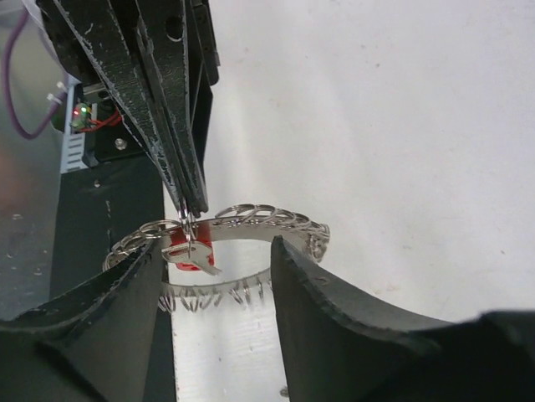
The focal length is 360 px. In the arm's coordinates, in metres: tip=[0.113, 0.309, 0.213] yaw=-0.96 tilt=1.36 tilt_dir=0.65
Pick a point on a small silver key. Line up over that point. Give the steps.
Small silver key: pixel (175, 253)
Spot straight below the gripper: (255, 324)
Error right in the image ≈ -0.028 m
Error up in the image ≈ 0.011 m
Image right, in the arm's axes = (cos(yaw), sin(yaw)) = (cos(-0.96), sin(-0.96)) = (0.574, -0.819)
Image up, in the arm's axes = (-sin(yaw), cos(yaw)) = (0.819, 0.574)
Move = error right × image right + error up × image up = -0.028 × (0.574, -0.819) + 0.011 × (0.819, 0.574) = (-0.007, 0.029) m
Target = tip + move = (0.113, 0.309) + (-0.007, 0.029) = (0.106, 0.338) m
Length of the move = √((-0.007)² + 0.029²) = 0.030 m
Lined up already (within 0.02 m)? 0.030 ≥ 0.02, so no
